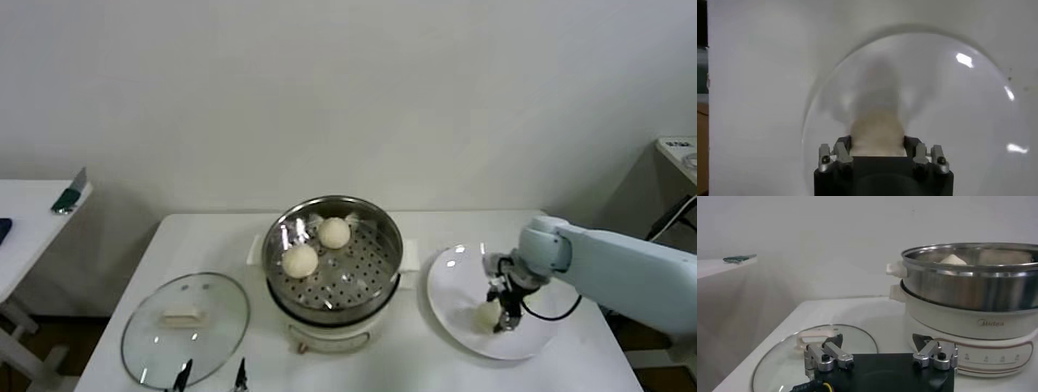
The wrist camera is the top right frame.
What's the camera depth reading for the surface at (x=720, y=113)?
~24.1 cm
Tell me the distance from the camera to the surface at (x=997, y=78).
~26.1 cm
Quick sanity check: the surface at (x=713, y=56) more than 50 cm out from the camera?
No
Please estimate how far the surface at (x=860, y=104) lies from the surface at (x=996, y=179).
~23.3 cm
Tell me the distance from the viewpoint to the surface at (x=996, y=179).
~25.9 cm
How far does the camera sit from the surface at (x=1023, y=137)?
~27.0 cm
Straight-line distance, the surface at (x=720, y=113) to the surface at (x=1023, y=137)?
~45.2 cm
